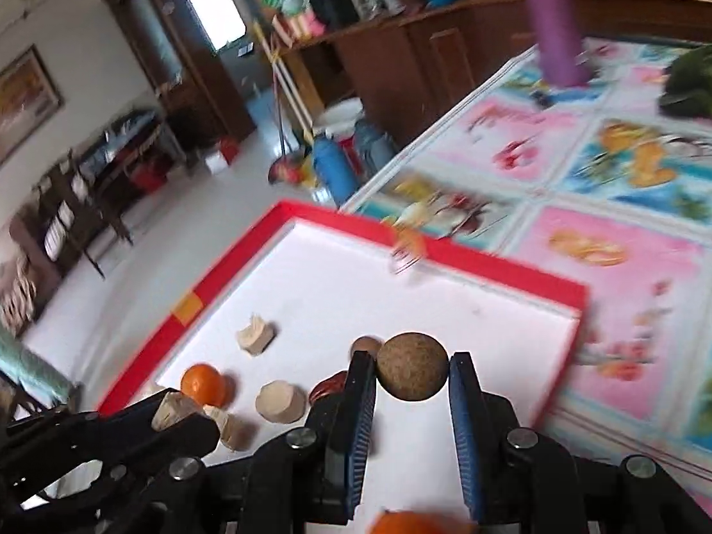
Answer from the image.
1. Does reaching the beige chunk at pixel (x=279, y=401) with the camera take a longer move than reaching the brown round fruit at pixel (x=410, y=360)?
yes
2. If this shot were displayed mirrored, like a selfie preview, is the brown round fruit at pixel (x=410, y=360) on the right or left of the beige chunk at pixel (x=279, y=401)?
left
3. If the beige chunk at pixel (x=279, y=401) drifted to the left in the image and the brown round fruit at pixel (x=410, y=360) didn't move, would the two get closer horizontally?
no
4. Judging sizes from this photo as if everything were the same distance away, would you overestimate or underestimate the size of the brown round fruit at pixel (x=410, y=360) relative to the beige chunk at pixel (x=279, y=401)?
overestimate
